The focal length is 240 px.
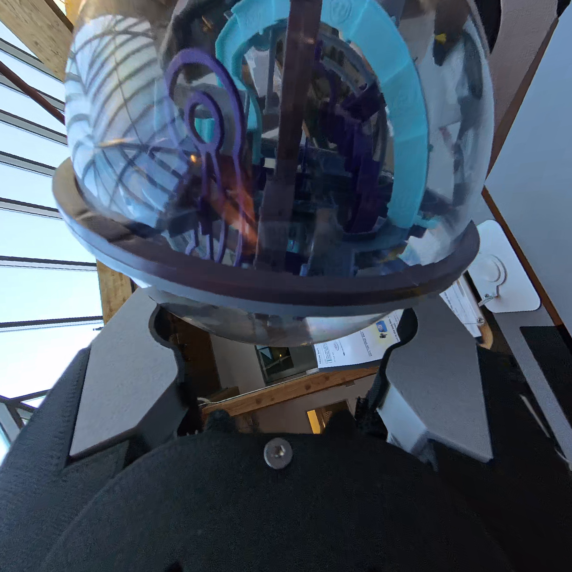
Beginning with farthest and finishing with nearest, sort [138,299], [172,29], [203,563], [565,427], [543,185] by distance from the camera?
[565,427]
[543,185]
[138,299]
[172,29]
[203,563]

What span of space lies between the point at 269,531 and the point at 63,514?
40 mm

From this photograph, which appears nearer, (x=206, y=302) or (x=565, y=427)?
(x=206, y=302)

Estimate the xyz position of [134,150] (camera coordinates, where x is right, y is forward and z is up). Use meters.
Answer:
(-0.042, 0.067, 0.038)

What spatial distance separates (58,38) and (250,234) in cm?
492.5

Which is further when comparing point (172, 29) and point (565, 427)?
point (565, 427)

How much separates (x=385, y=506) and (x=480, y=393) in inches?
1.67

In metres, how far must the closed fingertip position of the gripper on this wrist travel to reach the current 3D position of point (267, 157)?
0.095

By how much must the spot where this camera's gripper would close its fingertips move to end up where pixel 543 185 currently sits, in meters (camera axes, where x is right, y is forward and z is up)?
(0.465, 0.280, 0.167)

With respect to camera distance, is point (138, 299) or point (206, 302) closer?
point (206, 302)

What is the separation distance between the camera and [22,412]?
2.574 metres

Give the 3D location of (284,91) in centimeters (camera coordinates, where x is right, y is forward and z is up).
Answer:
(0.0, 5.7, 4.6)

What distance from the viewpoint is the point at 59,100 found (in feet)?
13.509

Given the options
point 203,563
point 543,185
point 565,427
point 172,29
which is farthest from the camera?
point 565,427

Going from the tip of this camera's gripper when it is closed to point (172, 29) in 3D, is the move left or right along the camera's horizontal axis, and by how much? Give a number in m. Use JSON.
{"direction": "left", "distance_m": 0.027}

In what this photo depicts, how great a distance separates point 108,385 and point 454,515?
0.085 meters

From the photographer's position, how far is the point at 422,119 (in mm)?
64

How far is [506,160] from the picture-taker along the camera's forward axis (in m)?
0.482

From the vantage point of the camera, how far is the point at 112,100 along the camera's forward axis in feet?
0.221

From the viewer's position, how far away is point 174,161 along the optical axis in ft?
0.201

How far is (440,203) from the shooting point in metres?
0.072

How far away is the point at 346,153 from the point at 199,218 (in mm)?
42

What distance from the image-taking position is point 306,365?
13.174 feet

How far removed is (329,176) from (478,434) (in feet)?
0.239

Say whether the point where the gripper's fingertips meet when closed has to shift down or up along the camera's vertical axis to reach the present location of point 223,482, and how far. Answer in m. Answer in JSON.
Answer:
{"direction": "down", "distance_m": 0.052}

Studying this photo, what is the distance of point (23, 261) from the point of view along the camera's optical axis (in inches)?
120.70

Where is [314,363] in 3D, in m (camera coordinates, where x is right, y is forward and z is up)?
(0.458, 3.901, -1.257)
